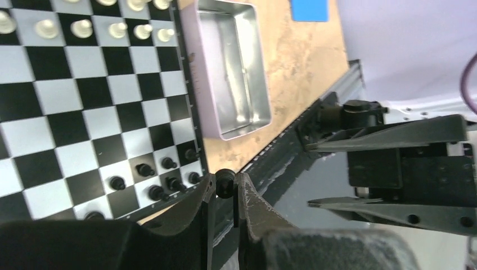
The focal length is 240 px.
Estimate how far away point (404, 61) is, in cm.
67.1
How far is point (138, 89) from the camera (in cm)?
28.7
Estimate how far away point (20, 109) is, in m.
0.217
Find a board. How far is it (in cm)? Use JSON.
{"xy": [98, 112], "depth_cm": 26.0}
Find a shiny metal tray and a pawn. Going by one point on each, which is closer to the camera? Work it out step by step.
Shiny metal tray: at (219, 22), depth ≈ 38.4 cm
Pawn: at (81, 26), depth ≈ 24.1 cm
Depths: 24.1 < 38.4
Closer: pawn
